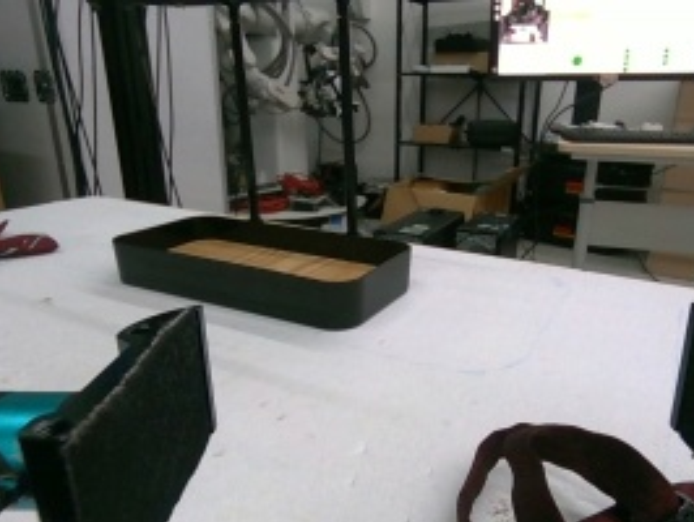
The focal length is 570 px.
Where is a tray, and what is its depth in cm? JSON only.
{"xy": [262, 296], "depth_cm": 34.4}
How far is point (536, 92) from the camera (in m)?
3.019
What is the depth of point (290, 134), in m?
3.140
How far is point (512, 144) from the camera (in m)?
2.895
